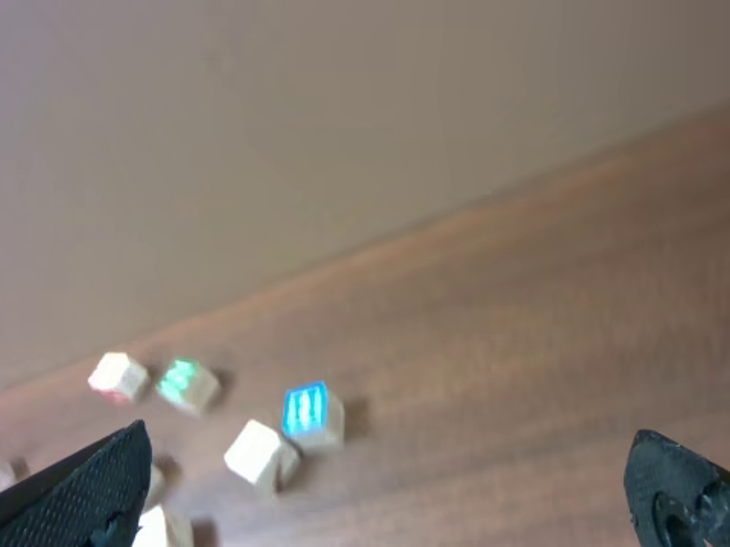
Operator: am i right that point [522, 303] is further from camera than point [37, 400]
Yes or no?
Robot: No
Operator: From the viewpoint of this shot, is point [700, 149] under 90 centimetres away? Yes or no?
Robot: Yes
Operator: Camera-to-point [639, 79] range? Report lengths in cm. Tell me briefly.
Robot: About 38.5 centimetres.
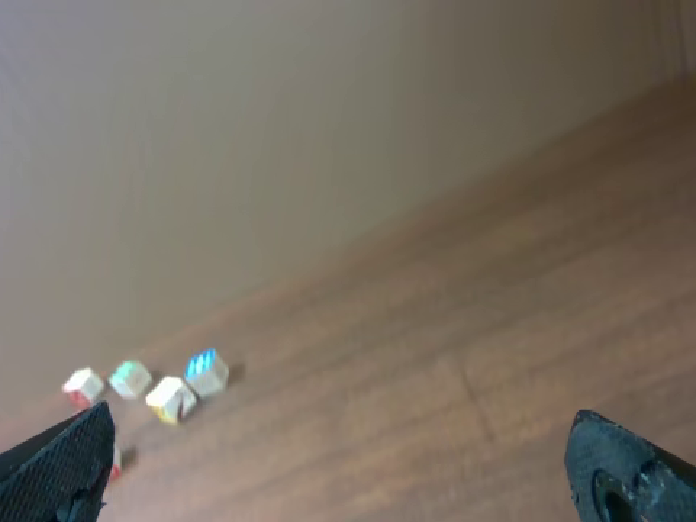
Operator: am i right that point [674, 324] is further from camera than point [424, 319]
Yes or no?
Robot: No
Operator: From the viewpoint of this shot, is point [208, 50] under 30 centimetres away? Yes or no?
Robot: No
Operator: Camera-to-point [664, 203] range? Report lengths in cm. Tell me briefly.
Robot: About 40.8 centimetres.
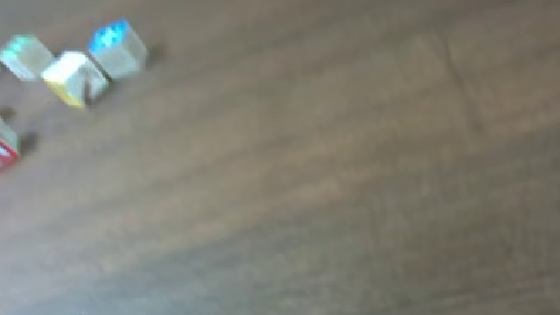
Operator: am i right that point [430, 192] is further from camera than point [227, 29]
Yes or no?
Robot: No
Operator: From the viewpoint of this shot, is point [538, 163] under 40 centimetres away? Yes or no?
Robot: Yes
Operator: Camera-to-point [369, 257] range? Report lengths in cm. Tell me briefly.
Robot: About 19.6 centimetres.
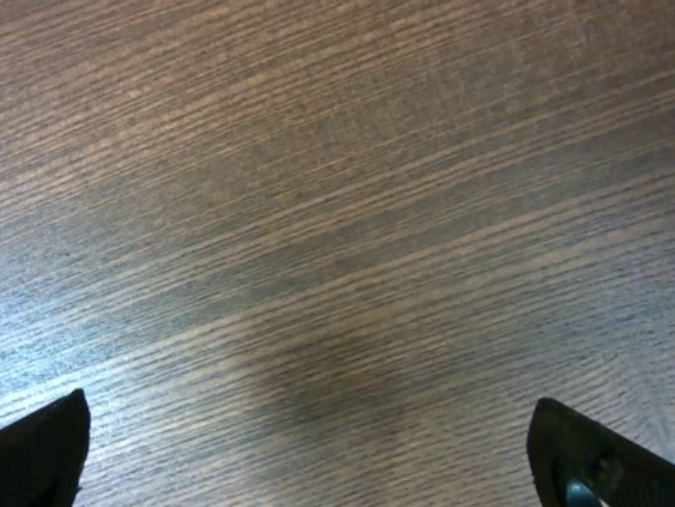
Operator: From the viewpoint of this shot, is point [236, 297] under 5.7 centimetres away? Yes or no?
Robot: No
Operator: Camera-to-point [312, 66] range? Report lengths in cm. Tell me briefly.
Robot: About 14.6 centimetres.
